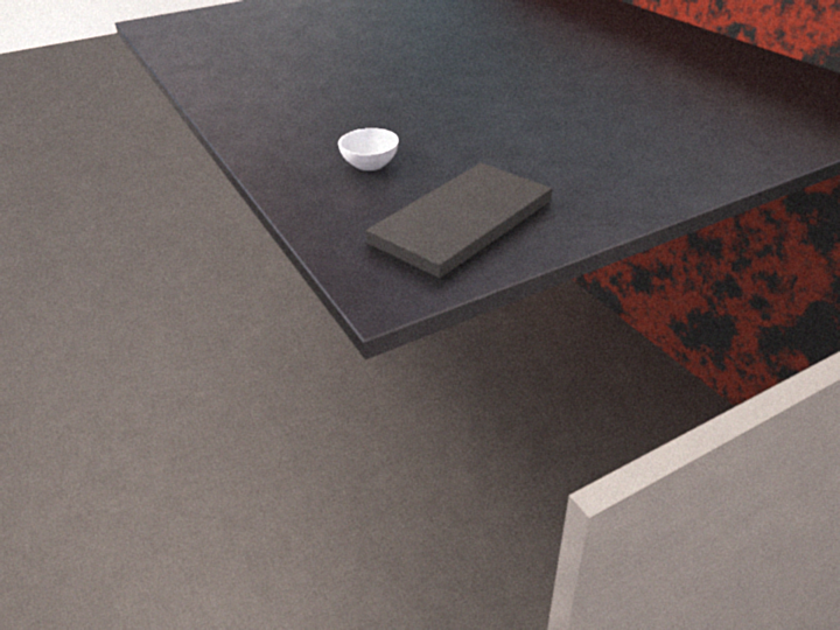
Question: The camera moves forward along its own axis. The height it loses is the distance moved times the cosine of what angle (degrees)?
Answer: 51

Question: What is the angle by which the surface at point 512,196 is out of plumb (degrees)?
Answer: 90

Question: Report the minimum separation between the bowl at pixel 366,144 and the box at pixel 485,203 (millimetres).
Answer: 116

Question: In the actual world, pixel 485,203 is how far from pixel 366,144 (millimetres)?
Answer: 274

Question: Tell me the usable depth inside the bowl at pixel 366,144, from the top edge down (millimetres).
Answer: 33

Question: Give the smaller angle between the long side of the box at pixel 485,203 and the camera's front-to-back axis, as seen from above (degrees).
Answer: 43

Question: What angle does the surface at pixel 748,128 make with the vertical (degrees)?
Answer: 90

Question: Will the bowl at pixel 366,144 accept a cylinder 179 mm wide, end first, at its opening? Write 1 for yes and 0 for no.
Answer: 0

